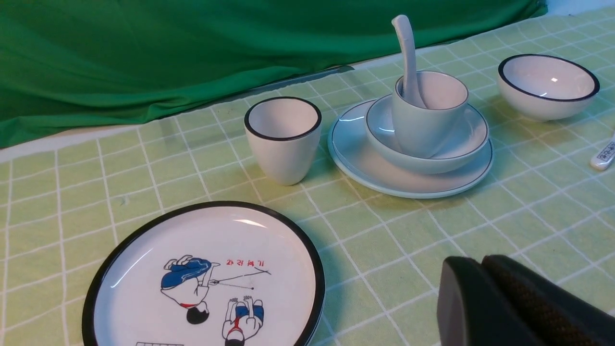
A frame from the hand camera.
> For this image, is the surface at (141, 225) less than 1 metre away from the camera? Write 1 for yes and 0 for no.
1
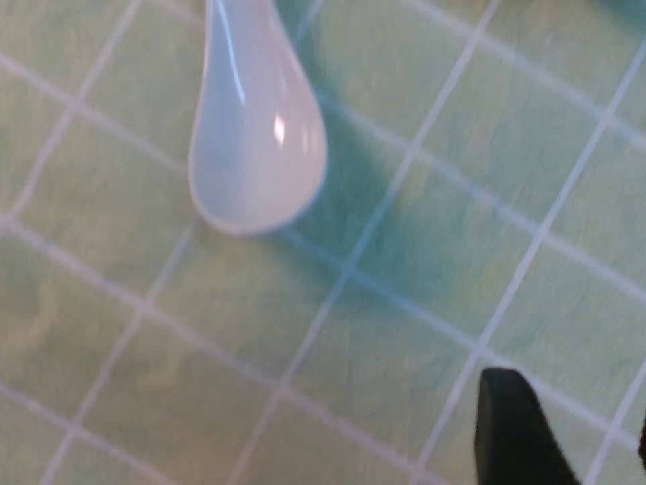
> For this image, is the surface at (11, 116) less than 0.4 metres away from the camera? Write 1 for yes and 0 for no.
1
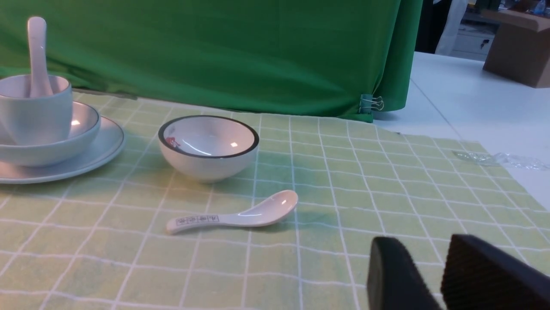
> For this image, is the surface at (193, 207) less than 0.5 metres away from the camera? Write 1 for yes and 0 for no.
1
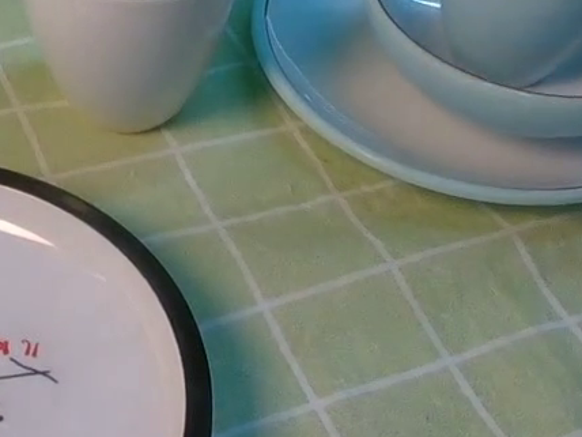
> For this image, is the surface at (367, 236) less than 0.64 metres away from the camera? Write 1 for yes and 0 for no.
1
